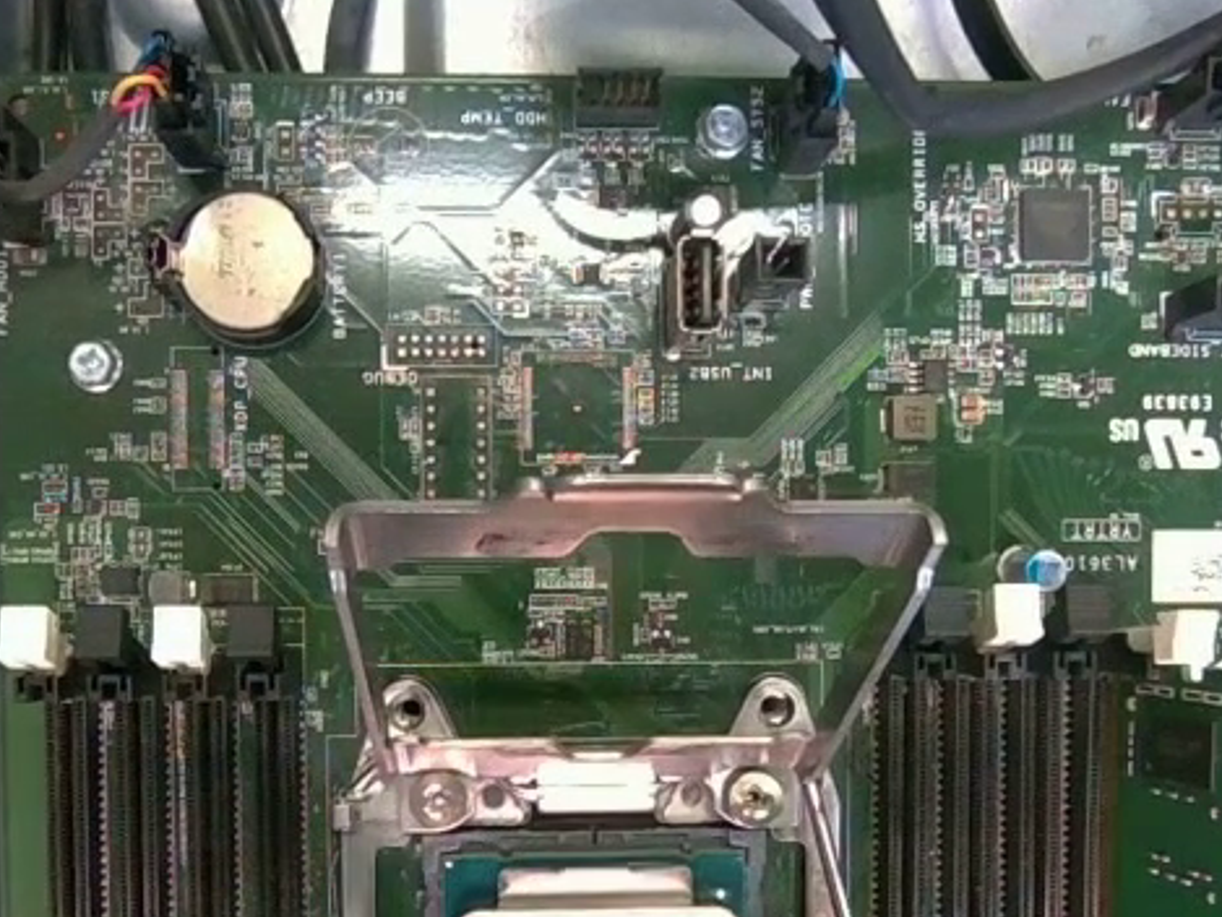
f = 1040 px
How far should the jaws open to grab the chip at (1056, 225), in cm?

I'd say 1.1 cm.

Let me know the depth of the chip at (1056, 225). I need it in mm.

The chip at (1056, 225) sits about 158 mm away.

